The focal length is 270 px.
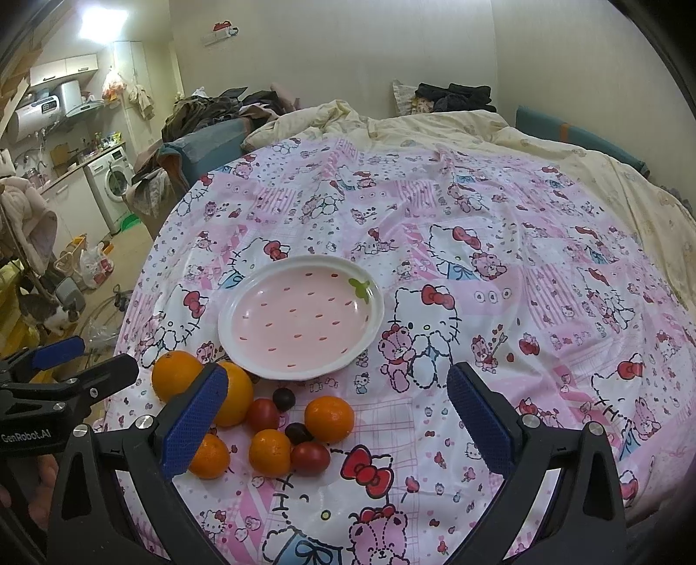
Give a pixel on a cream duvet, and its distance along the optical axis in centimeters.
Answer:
(435, 126), 105.8 centimeters

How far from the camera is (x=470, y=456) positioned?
171 millimetres

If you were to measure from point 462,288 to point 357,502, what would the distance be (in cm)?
27.4

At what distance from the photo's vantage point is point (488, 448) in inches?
2.58

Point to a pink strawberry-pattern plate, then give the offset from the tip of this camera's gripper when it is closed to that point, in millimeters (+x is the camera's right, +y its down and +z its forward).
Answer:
[300, 317], offset (-47, -1, 204)

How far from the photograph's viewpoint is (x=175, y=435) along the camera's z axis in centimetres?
6.2

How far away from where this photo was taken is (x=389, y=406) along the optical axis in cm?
22.7

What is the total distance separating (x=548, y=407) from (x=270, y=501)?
277 mm

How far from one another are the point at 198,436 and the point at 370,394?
7.41 inches

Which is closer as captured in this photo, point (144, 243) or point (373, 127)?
point (373, 127)

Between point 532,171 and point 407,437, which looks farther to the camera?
point 532,171

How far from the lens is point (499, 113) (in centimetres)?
113.5

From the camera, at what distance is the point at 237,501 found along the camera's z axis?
16.2 cm

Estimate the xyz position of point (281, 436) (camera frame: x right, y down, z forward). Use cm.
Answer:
(-4.7, 12.4, 19.9)

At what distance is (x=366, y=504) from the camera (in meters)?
0.15

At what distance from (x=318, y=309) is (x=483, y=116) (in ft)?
4.28

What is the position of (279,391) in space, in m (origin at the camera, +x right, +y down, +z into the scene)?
(-0.057, 0.100, 0.246)

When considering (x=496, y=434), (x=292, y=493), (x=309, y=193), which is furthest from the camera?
(x=309, y=193)

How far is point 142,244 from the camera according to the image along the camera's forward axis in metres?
1.62
